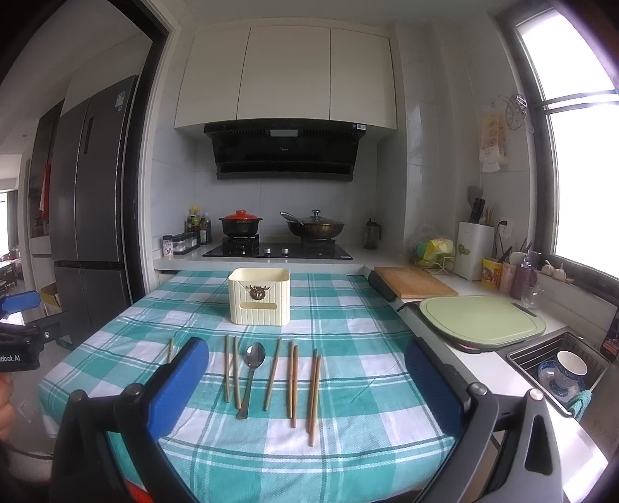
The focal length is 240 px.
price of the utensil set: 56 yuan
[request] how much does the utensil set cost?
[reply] the utensil set costs 56 yuan.
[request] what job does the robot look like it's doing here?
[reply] sorting or tidying utensils
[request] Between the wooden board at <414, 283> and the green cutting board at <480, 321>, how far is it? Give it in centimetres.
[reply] 30.2 centimetres.
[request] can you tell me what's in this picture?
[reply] a kitchen with a table covered in a teal and white checked cloth, holding chopsticks, a spoon and a cream container, with pots on a stove behind and gripper jaws in front.
